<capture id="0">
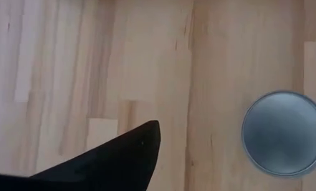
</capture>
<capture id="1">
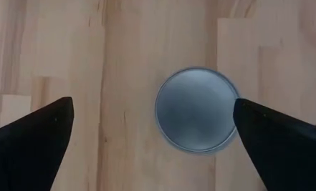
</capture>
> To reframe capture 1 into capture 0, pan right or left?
left
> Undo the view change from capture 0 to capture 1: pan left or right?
left
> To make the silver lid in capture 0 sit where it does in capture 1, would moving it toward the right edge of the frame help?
no
